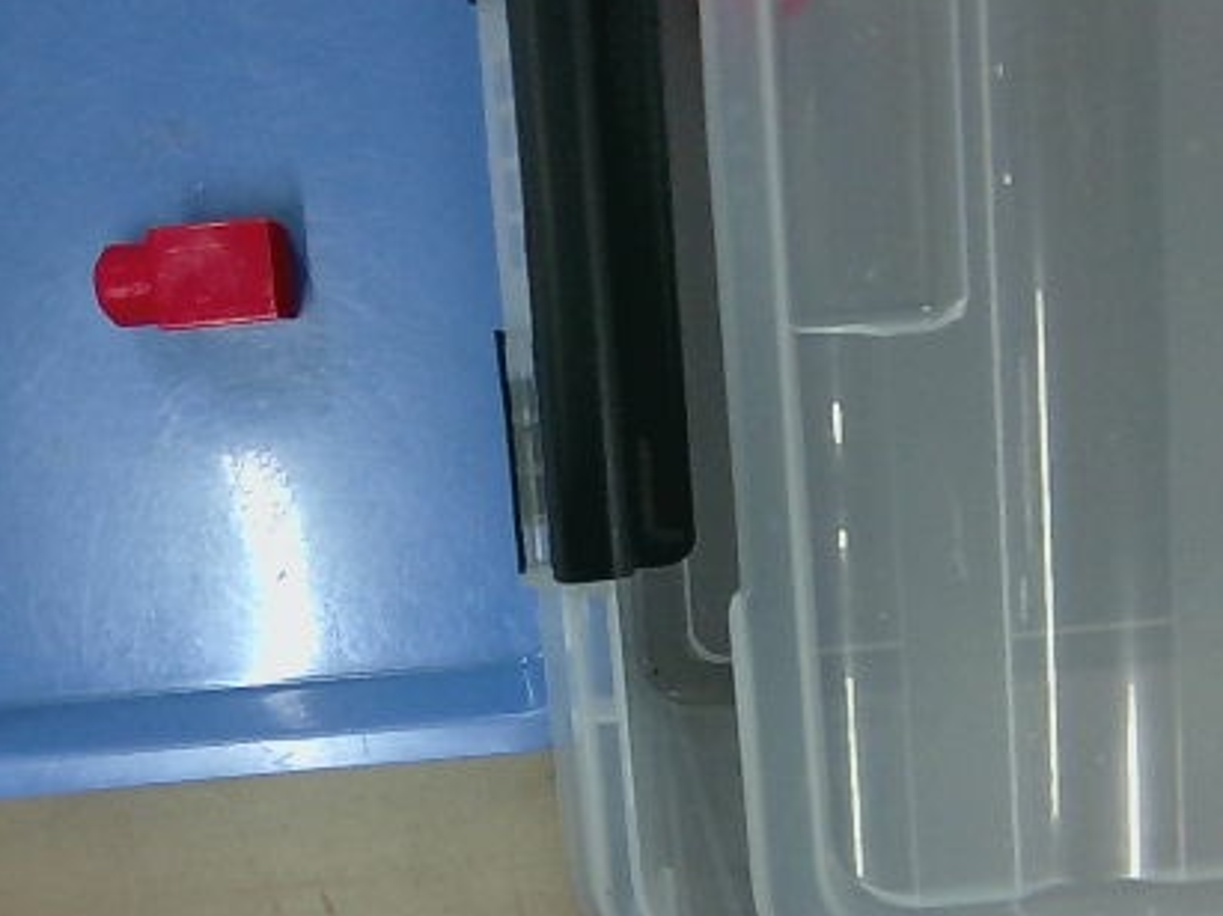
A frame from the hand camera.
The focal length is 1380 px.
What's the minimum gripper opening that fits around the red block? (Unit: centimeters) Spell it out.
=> Three centimetres
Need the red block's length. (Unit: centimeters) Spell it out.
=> Six centimetres
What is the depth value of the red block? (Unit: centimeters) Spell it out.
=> Forty-three centimetres
